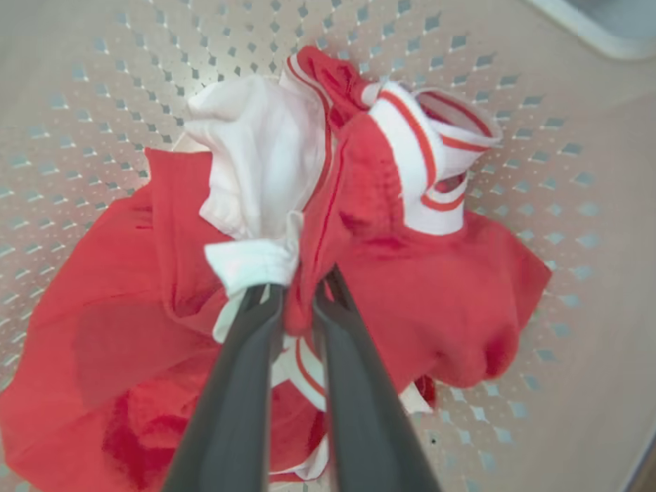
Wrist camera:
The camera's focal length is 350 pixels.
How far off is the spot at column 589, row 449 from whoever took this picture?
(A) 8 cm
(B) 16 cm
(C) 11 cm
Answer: C
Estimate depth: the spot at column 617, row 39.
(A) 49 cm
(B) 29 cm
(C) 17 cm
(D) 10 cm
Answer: D
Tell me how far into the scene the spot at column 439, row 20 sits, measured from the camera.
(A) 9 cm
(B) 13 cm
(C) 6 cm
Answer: B
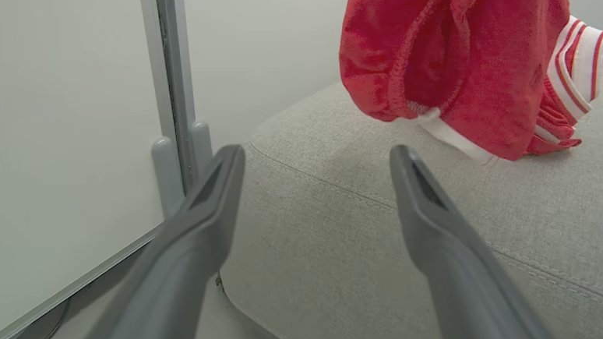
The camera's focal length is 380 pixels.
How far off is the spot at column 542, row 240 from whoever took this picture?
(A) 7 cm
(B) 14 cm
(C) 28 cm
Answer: C
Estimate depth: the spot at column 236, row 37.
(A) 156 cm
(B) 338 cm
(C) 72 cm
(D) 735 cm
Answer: C
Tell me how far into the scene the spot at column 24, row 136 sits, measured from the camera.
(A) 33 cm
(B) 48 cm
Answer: B
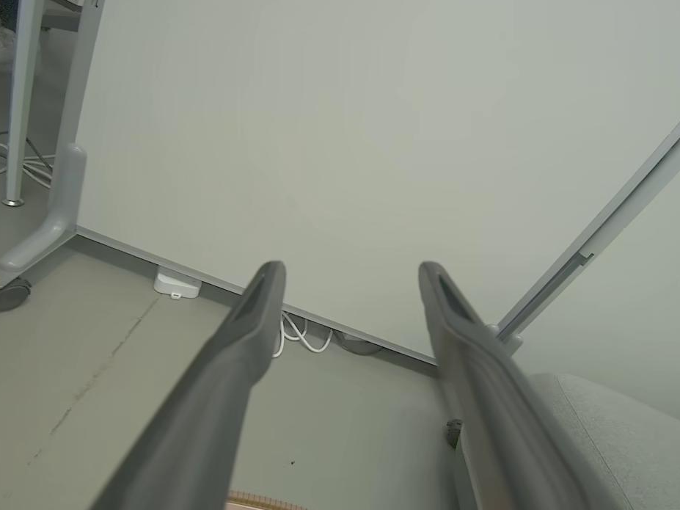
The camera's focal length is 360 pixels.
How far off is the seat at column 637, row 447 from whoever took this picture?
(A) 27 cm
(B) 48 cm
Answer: B
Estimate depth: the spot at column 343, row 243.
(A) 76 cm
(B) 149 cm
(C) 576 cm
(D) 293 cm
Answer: A
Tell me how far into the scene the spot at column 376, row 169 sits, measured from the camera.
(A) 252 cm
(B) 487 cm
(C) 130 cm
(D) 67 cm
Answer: D
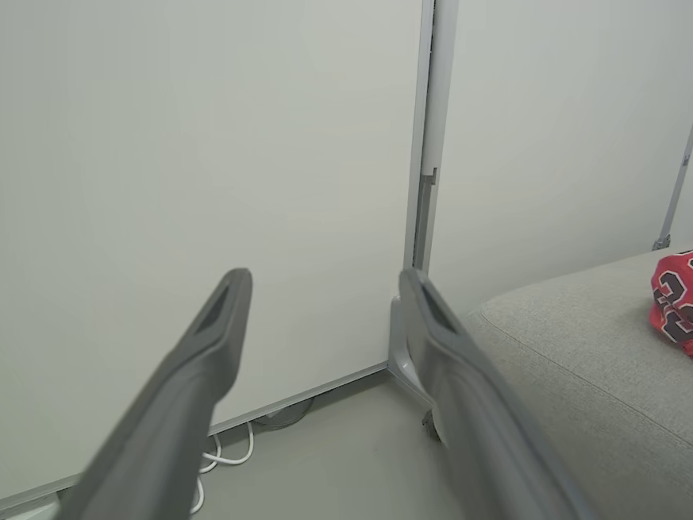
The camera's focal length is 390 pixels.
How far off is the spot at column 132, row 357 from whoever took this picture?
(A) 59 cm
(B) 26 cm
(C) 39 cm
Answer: A
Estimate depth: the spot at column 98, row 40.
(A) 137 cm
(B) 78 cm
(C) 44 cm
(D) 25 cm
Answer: C
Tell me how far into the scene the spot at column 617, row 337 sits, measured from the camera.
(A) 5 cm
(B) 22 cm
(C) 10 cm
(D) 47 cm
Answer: D
